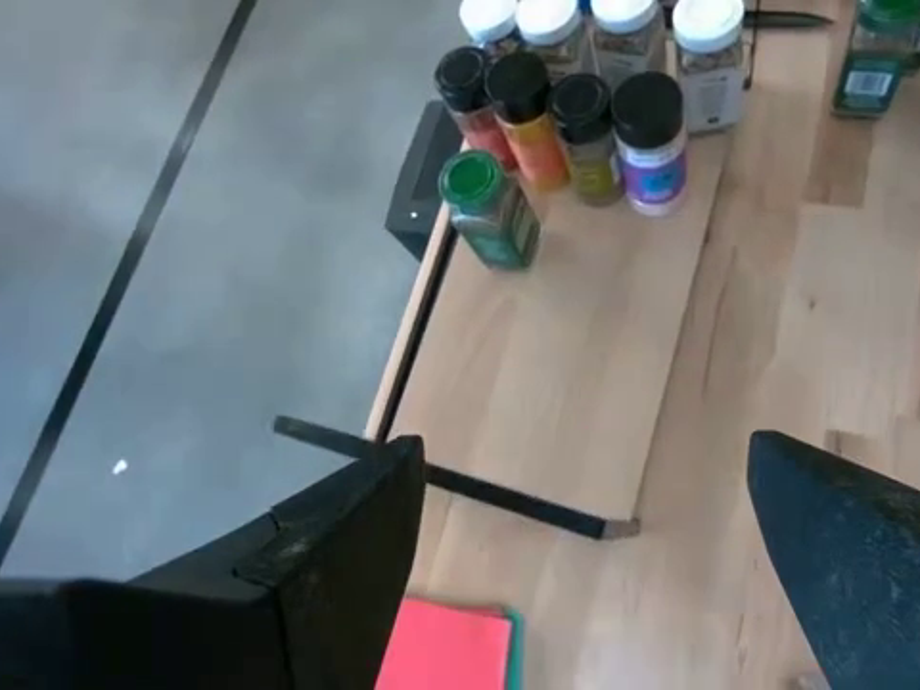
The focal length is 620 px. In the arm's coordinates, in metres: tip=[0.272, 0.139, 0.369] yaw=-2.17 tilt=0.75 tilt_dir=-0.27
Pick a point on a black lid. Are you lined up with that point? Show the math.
Black lid: at (644, 96)
Spot straight below the gripper: (689, 548)
Gap right in the picture ~ 0.004 m
Gap up in the picture ~ 0.267 m
Picture right, in the arm's axes = (cos(yaw), sin(yaw)) = (cos(-2.17), sin(-2.17)) = (-0.564, -0.826)
Picture up, in the arm's axes = (-sin(yaw), cos(yaw)) = (0.826, -0.564)
Move = gap right * picture right + gap up * picture up = 0.004 * (-0.564, -0.826) + 0.267 * (0.826, -0.564) = (0.218, -0.154) m
Target = tip + move = (0.272, 0.139) + (0.218, -0.154) = (0.490, -0.015) m
Distance to move = sqrt(0.218**2 + (-0.154)**2) = 0.267 m
Lined up (within 0.02 m)? 0.267 >= 0.02, so no
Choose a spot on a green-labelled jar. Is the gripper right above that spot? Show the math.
Green-labelled jar: at (495, 221)
Spot straight below the gripper: (689, 548)
Gap right in the picture ~ -0.104 m
Gap up in the picture ~ 0.210 m
Picture right, in the arm's axes = (cos(yaw), sin(yaw)) = (cos(-2.17), sin(-2.17)) = (-0.564, -0.826)
Picture up, in the arm's axes = (-sin(yaw), cos(yaw)) = (0.826, -0.564)
Move = gap right * picture right + gap up * picture up = -0.104 * (-0.564, -0.826) + 0.210 * (0.826, -0.564) = (0.232, -0.033) m
Target = tip + move = (0.272, 0.139) + (0.232, -0.033) = (0.504, 0.106) m
Distance to move = sqrt(0.232**2 + (-0.033)**2) = 0.234 m
Lined up (within 0.02 m)? 0.234 >= 0.02, so no
